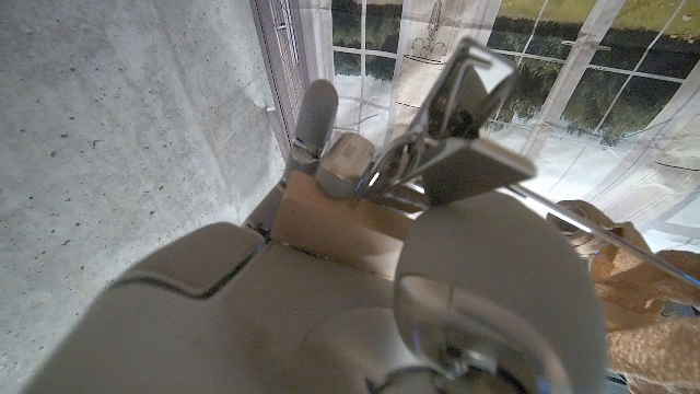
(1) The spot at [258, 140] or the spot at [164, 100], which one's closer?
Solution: The spot at [164, 100].
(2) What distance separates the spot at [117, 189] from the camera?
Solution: 477 millimeters.
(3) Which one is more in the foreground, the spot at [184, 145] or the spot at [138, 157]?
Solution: The spot at [138, 157].
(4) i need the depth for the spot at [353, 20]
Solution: 572 millimeters.
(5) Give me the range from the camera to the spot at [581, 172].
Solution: 576 millimeters.
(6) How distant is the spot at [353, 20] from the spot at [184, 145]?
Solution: 500 millimeters.
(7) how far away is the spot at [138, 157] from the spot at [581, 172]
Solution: 986 millimeters.
